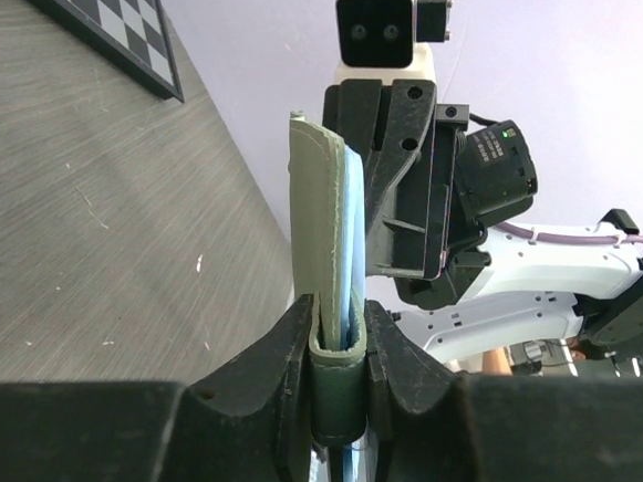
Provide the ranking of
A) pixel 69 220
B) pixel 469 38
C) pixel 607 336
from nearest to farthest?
1. pixel 69 220
2. pixel 607 336
3. pixel 469 38

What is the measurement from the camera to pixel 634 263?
423 mm

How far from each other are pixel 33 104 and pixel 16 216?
0.100 meters

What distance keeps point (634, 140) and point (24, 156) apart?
79.5 centimetres

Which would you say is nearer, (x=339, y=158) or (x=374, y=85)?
(x=339, y=158)

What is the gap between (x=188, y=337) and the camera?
16.91 inches

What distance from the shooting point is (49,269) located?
31.4 cm

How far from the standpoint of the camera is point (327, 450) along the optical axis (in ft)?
0.376

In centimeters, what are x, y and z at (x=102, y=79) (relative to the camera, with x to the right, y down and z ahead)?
(-20.4, -15.1, 45.6)

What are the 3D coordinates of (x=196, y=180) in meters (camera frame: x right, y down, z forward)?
(-0.143, -0.069, 0.559)

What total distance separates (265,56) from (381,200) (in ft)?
1.902

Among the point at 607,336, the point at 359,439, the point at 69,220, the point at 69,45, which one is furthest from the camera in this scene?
the point at 607,336

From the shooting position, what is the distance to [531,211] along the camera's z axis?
2.526ft

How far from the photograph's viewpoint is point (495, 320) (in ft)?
1.644

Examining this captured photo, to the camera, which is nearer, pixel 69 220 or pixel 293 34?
pixel 69 220

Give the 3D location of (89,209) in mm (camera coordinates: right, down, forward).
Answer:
(-176, -24, 371)

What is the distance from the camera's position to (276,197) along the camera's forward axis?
788mm

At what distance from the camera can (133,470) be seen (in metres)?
0.031

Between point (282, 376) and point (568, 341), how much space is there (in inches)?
20.85

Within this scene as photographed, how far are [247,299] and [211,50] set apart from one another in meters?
0.378

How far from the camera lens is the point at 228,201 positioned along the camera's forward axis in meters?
0.622

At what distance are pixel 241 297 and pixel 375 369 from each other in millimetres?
482

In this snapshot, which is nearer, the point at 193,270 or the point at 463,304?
the point at 193,270
